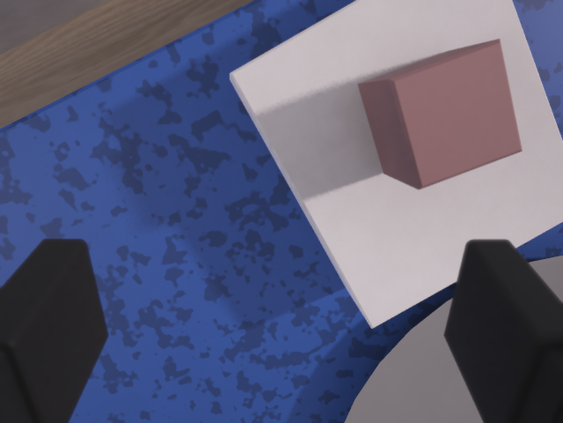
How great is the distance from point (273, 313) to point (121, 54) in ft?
2.970

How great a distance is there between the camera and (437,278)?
7.18 inches

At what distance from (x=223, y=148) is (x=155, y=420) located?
0.146m

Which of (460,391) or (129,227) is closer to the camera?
(129,227)

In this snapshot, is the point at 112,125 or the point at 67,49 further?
the point at 67,49

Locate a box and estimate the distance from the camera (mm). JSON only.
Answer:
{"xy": [342, 164], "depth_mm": 167}

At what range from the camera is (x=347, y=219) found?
0.564 ft

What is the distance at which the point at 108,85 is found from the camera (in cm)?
19.1

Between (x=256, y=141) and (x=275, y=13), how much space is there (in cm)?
5.5

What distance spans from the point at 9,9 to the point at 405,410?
86.0 cm

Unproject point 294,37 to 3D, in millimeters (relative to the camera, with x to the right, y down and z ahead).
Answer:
(4, -60, 154)

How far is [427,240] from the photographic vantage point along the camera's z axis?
17.8cm

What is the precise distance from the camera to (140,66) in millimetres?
191

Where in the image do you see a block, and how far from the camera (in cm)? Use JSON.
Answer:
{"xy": [442, 115], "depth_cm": 13.1}

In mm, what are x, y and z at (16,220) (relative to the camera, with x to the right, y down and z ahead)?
(-119, 4, 200)

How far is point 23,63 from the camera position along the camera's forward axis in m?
0.948

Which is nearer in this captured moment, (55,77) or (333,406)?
(333,406)

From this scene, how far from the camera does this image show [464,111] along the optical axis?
132 millimetres

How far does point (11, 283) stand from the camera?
76mm
